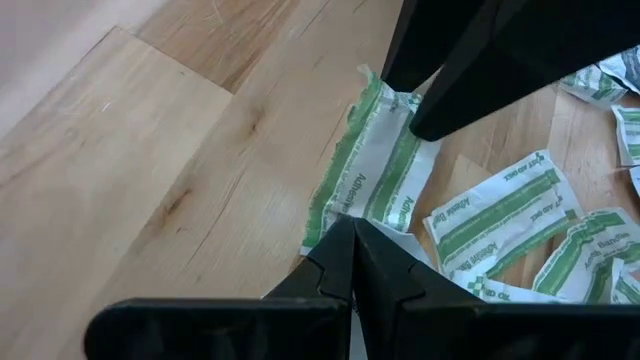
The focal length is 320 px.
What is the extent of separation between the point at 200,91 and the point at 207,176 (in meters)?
0.025

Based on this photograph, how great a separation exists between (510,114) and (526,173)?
0.025 metres

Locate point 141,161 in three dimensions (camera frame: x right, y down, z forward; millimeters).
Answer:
(-48, -6, 85)

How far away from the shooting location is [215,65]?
0.097 m

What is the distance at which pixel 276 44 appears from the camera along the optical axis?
0.105m

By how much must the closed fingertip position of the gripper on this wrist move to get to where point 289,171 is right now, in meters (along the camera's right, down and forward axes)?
(-0.020, -0.022, -0.013)

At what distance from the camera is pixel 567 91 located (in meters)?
0.144

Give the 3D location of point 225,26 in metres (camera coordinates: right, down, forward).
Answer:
(-0.030, -0.049, 0.101)

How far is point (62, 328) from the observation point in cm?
7.2

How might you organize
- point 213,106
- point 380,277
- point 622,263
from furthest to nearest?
point 622,263
point 213,106
point 380,277

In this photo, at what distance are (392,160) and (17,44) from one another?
10.9 cm

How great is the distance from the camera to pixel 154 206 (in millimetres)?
84

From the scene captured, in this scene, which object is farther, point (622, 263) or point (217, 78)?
point (622, 263)

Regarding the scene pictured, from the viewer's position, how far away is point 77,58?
0.086m

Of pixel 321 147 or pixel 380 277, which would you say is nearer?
pixel 380 277

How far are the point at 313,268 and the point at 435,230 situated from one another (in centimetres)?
5.6

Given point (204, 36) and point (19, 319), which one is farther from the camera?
point (204, 36)

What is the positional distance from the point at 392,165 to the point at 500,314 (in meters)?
0.077

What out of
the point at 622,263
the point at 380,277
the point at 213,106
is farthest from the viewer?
the point at 622,263

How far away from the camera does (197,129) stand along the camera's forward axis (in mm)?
91

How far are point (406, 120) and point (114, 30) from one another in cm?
9.3

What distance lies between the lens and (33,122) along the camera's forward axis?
7.9 cm

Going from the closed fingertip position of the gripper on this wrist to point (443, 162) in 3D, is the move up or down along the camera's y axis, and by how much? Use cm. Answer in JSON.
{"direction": "up", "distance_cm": 2.6}

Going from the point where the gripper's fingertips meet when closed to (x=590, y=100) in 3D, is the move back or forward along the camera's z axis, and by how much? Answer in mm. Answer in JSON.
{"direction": "forward", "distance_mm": 37}

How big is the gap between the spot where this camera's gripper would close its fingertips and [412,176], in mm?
30

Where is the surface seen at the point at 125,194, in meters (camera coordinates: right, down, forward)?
(-0.050, 0.003, 0.082)

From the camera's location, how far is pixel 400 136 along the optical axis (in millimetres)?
111
